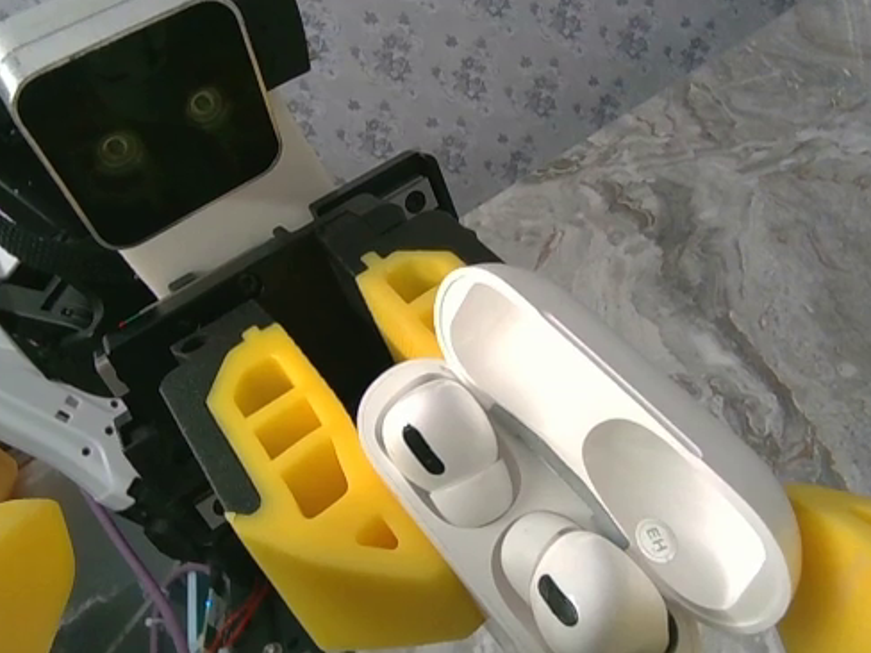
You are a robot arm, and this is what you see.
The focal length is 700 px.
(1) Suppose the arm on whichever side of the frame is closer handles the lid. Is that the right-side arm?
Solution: yes
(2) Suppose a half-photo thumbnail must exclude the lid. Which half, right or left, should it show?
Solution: left
